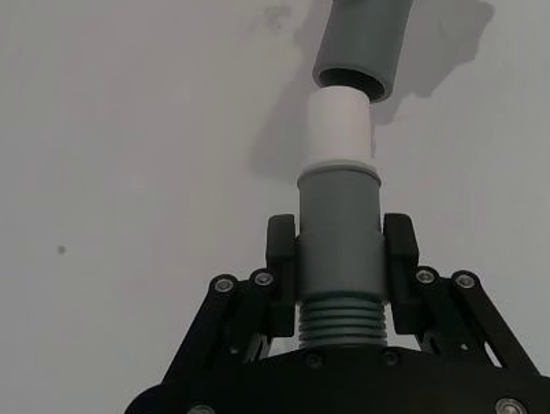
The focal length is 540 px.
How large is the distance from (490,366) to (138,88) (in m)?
0.242

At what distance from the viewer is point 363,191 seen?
6.10 inches

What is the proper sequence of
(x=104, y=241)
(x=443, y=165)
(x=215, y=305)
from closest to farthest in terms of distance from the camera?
(x=215, y=305) → (x=443, y=165) → (x=104, y=241)

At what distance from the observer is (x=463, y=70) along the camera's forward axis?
228 millimetres

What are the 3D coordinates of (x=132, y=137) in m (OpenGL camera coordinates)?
(-0.075, 0.037, -0.290)

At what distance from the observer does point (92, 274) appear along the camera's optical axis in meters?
0.281

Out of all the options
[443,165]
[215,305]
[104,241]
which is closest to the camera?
[215,305]

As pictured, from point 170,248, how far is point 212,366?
0.480ft

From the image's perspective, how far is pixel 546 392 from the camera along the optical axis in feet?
0.332

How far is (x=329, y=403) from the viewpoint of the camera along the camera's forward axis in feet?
0.332

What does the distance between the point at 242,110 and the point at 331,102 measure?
111 mm

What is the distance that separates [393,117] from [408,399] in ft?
0.515

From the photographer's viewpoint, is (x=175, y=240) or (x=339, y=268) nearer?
(x=339, y=268)

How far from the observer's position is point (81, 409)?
26.4cm

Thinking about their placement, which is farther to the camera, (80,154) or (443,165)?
(80,154)

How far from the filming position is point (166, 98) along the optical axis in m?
0.286

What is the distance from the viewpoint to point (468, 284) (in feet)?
0.467

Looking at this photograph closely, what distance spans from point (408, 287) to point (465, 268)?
0.254 ft

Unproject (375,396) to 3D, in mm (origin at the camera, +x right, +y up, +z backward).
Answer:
(19, -35, -102)

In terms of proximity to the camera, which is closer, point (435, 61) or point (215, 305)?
point (215, 305)

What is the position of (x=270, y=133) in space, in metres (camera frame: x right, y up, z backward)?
(-0.002, 0.035, -0.258)

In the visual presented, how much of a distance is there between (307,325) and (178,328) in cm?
12.2

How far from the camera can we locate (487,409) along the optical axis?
0.099m
